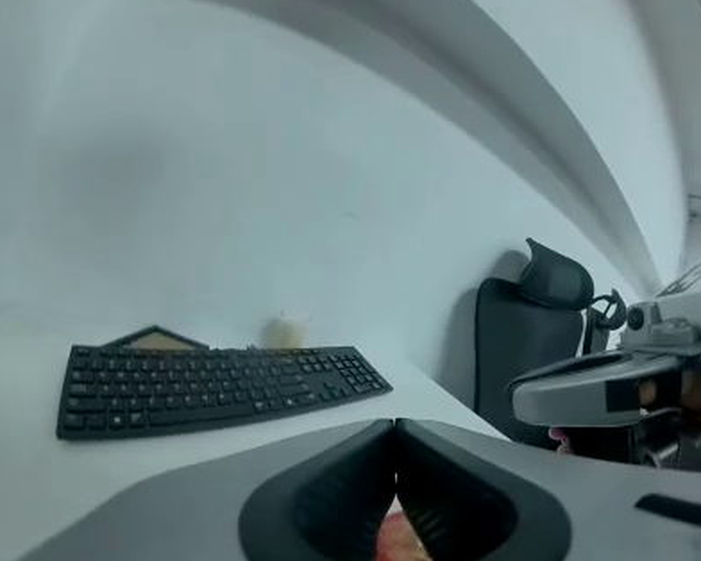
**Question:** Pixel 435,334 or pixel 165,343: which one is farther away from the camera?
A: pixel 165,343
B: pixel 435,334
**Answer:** B

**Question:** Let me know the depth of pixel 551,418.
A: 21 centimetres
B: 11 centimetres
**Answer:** B

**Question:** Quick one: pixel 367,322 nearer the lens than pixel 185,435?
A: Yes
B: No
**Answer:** B

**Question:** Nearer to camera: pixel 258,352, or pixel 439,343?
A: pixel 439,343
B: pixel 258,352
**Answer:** B

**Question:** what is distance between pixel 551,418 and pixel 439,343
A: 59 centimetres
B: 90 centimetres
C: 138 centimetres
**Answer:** A

